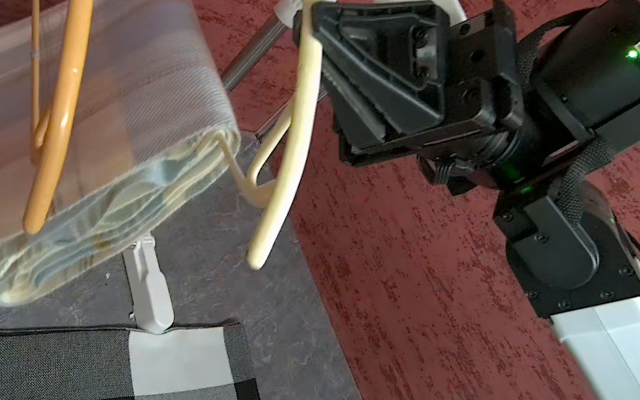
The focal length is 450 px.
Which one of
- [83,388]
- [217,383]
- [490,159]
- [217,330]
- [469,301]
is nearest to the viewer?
[490,159]

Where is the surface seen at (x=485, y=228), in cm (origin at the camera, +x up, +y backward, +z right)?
(-4.2, -82.0, 25.1)

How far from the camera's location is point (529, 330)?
78.4 centimetres

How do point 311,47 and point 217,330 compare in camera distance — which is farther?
point 217,330

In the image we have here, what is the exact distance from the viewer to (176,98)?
23.4cm

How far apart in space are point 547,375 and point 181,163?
708 millimetres

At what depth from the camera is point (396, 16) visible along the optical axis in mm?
239

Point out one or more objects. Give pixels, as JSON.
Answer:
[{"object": "scarf", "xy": [98, 66]}]

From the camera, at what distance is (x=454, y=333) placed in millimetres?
843

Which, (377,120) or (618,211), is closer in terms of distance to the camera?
(377,120)

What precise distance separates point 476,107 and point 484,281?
63.3 cm

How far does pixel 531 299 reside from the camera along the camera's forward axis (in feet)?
1.072

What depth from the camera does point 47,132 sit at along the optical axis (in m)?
0.192

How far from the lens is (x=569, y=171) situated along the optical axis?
0.310 metres

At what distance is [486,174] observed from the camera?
31.8 centimetres

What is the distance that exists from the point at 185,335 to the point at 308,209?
0.465 meters

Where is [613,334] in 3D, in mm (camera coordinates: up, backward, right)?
(-73, -320, 165)

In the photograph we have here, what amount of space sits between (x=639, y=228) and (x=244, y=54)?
1.871 ft
